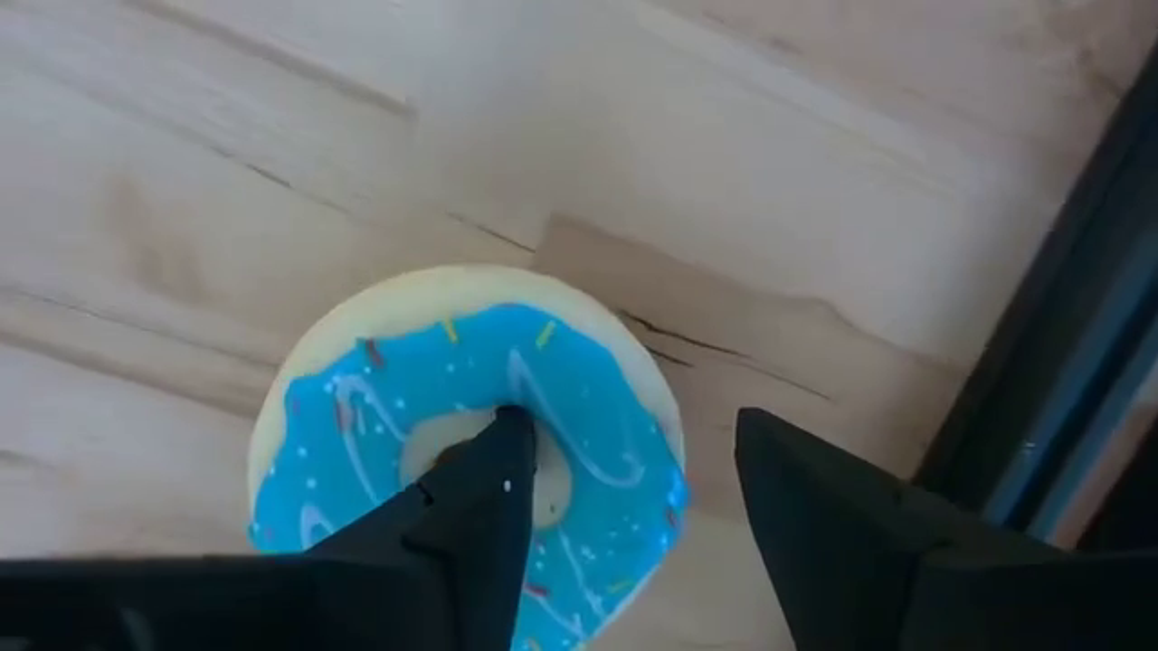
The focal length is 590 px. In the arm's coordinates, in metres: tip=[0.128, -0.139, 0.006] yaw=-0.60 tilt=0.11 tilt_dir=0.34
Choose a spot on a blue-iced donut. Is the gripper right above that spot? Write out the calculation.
Blue-iced donut: at (605, 431)
Where the gripper would land: (637, 432)
Error right in the picture ≈ -0.007 m
Error up in the picture ≈ 0.004 m
Picture right, in the arm's axes = (cos(yaw), sin(yaw)) = (cos(-0.60), sin(-0.60)) = (0.825, -0.565)
Picture up, in the arm's axes = (-sin(yaw), cos(yaw)) = (0.565, 0.825)
Move = error right × picture right + error up × picture up = -0.007 × (0.825, -0.565) + 0.004 × (0.565, 0.825) = (-0.004, 0.007) m
New position = tip + move = (0.128, -0.139) + (-0.004, 0.007) = (0.124, -0.132) m
Length of the move = √((-0.004)² + 0.007²) = 0.008 m
Lined up (within 0.02 m)? 0.008 < 0.02, so yes
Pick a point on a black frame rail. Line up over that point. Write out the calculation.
Black frame rail: at (1068, 362)
Where the gripper would land: (637, 432)
Error right in the picture ≈ 0.093 m
Error up in the picture ≈ 0.008 m
Picture right, in the arm's axes = (cos(yaw), sin(yaw)) = (cos(-0.60), sin(-0.60)) = (0.825, -0.565)
Picture up, in the arm's axes = (-sin(yaw), cos(yaw)) = (0.565, 0.825)
Move = error right × picture right + error up × picture up = 0.093 × (0.825, -0.565) + 0.008 × (0.565, 0.825) = (0.081, -0.046) m
New position = tip + move = (0.128, -0.139) + (0.081, -0.046) = (0.209, -0.185) m
Length of the move = √(0.081² + (-0.046)²) = 0.093 m
Lined up before the move (within 0.02 m)? 0.093 ≥ 0.02, so no
